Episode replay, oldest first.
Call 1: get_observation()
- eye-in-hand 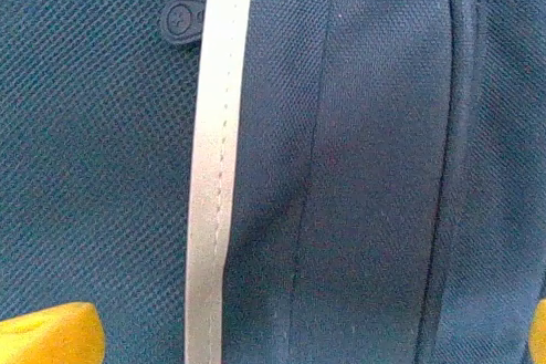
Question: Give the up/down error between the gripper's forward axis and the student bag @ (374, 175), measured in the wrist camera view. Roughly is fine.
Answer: 2 cm up

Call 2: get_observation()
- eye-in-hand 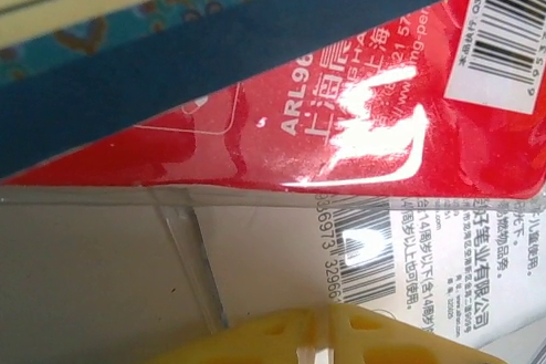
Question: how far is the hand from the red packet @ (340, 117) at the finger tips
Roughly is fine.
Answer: roughly 5 cm

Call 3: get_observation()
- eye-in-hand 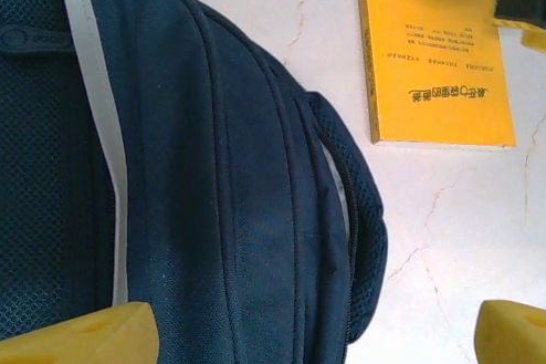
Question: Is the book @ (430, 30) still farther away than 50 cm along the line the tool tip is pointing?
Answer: no

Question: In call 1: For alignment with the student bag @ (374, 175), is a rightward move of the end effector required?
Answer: yes

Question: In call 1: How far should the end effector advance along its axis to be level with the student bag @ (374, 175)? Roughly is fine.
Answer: roughly 3 cm

